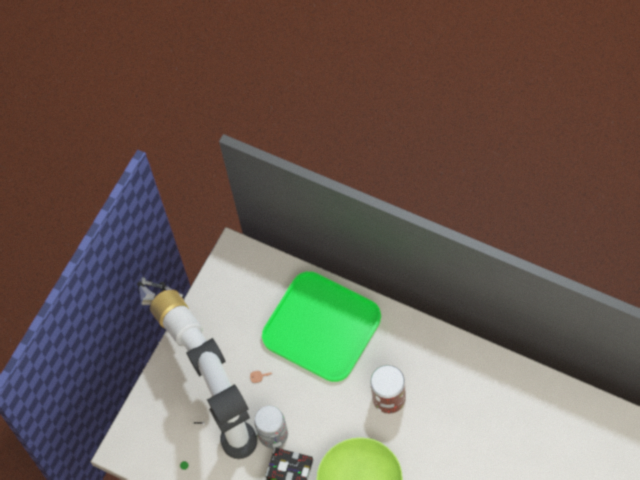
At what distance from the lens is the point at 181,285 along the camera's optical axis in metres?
4.396

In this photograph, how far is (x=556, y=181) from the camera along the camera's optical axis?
4.705 m

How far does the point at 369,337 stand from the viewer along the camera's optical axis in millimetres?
3776

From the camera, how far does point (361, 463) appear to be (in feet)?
12.027

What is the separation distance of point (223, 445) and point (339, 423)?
25.6 centimetres

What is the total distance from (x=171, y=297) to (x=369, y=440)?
0.526 m

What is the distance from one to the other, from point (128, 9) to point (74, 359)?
1.483 m

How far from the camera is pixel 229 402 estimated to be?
3427 millimetres

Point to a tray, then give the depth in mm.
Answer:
[321,326], 3809 mm

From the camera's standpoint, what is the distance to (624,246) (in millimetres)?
4608

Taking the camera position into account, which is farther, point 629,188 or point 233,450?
point 629,188

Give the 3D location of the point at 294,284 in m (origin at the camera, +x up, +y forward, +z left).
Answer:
(-0.100, 3.851, 0.057)

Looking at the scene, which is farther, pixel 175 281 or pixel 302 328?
pixel 175 281

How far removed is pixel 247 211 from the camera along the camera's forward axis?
156.21 inches

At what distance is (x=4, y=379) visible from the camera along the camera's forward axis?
3.595 m

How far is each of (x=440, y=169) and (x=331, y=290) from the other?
1.000 metres

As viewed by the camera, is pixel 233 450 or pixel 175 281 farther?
pixel 175 281

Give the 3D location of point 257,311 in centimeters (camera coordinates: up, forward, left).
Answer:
(-16.0, 383.9, 14.0)
